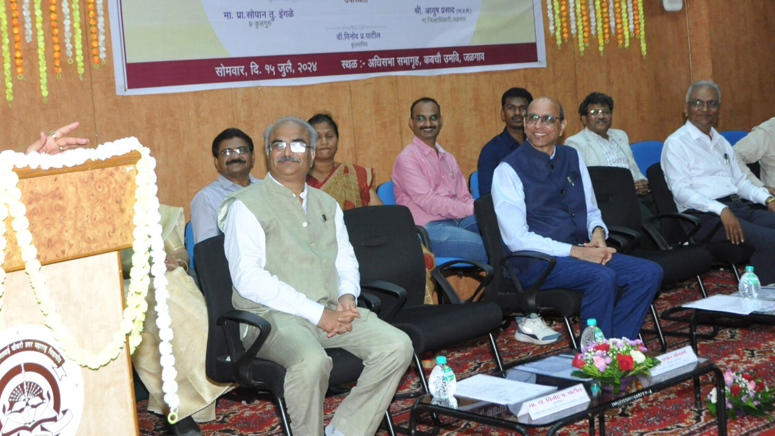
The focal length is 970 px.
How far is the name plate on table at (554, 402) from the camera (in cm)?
288.3
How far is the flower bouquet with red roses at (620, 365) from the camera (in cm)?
315.4
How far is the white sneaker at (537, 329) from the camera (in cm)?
548.8
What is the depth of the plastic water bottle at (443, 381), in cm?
306.2
